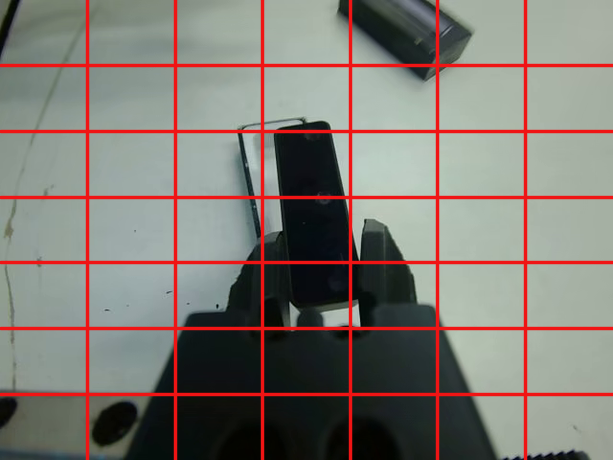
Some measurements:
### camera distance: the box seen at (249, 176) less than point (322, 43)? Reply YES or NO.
YES

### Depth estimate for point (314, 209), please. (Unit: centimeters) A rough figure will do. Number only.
12

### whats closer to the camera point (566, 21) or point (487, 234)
point (487, 234)

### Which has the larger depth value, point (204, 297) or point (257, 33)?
point (257, 33)

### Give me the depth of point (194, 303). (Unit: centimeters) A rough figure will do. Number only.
17

